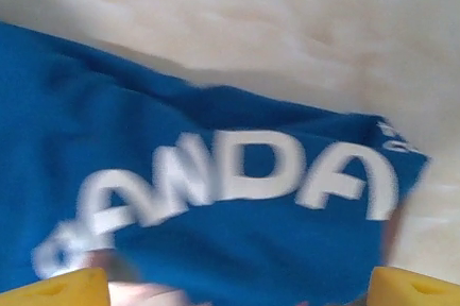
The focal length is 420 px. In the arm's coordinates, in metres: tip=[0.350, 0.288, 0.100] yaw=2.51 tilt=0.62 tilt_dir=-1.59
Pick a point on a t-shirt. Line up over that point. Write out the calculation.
T-shirt: at (48, 150)
Spot straight below the gripper: (294, 242)
Error right in the picture ≈ -0.102 m
Error up in the picture ≈ 0.031 m
Picture right, in the arm's axes = (cos(yaw), sin(yaw)) = (cos(2.51), sin(2.51)) = (-0.807, 0.590)
Picture up, in the arm's axes = (-sin(yaw), cos(yaw)) = (-0.590, -0.807)
Move = error right × picture right + error up × picture up = -0.102 × (-0.807, 0.590) + 0.031 × (-0.590, -0.807) = (0.064, -0.085) m
New position = tip + move = (0.350, 0.288) + (0.064, -0.085) = (0.414, 0.203) m
Length of the move = √(0.064² + (-0.085)²) = 0.106 m
Lined up before the move (within 0.02 m)? 0.106 ≥ 0.02, so no
